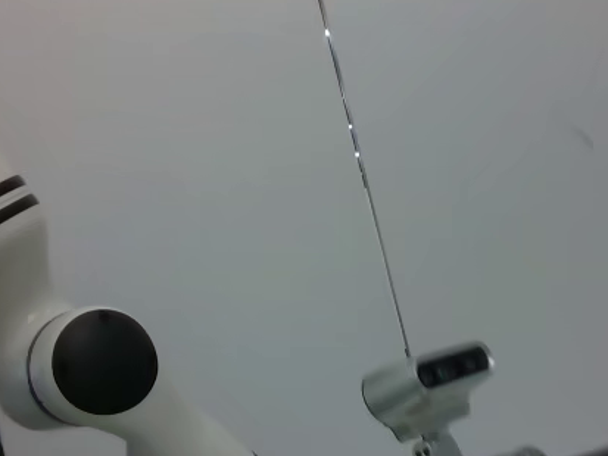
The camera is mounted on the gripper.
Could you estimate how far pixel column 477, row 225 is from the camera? ~90 centimeters
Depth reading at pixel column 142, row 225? ~85 centimeters
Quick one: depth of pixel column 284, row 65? ~89 centimeters
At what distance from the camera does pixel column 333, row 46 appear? ~90 centimeters
